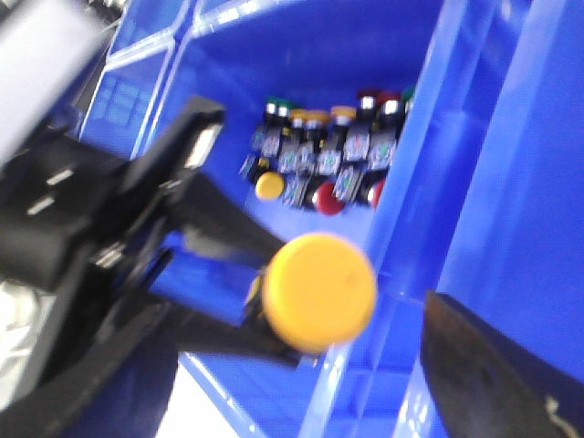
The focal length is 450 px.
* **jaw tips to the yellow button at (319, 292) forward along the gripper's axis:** 1.7 cm
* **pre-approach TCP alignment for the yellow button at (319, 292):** right 0.7 cm, then up 0.1 cm
